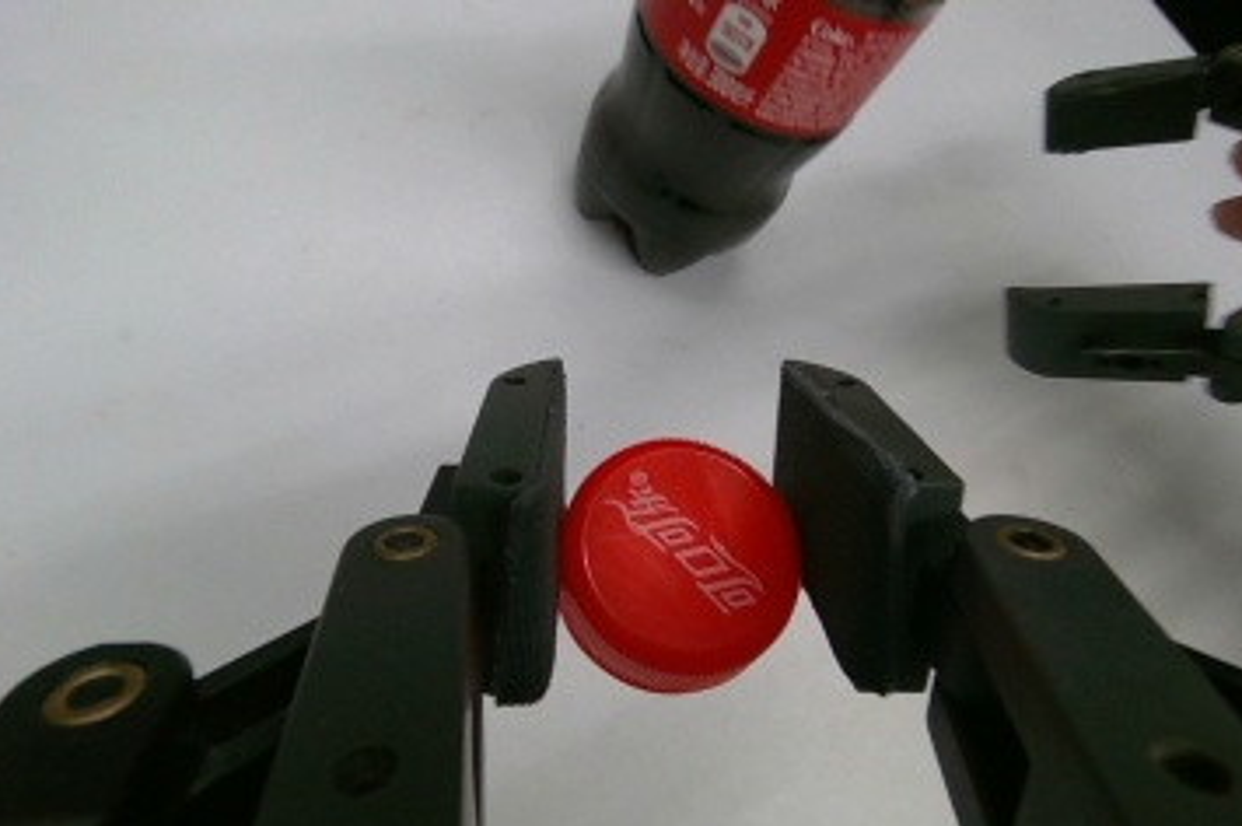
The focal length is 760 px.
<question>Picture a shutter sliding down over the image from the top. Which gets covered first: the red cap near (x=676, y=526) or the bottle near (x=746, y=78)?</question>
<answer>The bottle.</answer>
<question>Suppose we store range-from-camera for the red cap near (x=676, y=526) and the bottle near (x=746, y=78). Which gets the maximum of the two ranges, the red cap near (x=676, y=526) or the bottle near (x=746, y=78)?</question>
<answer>The bottle.</answer>
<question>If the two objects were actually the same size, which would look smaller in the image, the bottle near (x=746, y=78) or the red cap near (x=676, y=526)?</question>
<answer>The bottle.</answer>
